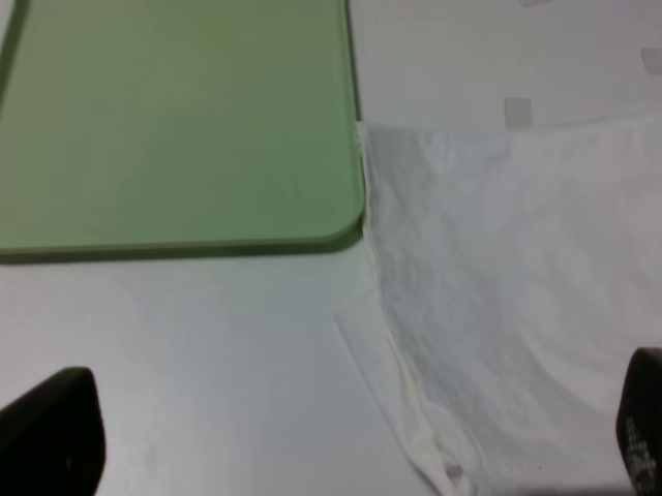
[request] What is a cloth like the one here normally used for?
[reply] It is normally used for wiping or drying things.
[request] Which of these is closer to the viewer: the spot at pixel (405,73) or the spot at pixel (199,450)?
[reply] The spot at pixel (199,450).
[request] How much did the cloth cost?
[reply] Can't tell from the photo.
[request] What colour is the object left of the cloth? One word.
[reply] Green
[request] Between the spot at pixel (373,465) and the green tray at (177,124), how far is it? Give it in inches.
[reply] About 10.9in.
